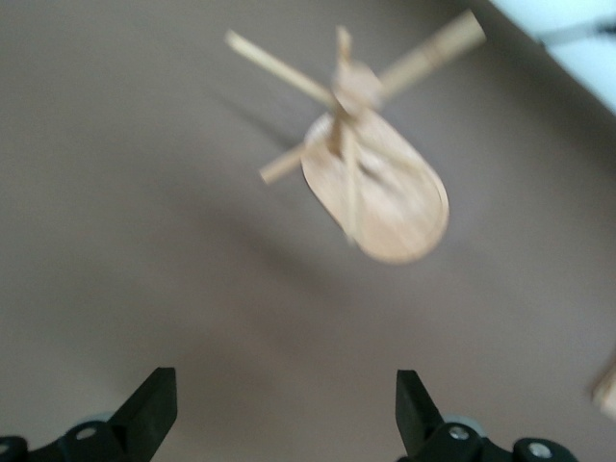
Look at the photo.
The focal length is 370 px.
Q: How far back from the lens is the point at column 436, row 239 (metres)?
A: Maybe 0.488 meters.
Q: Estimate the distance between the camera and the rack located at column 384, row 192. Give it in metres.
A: I'd estimate 0.480 meters.
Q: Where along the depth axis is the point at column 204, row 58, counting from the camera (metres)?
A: Maybe 0.467 meters.
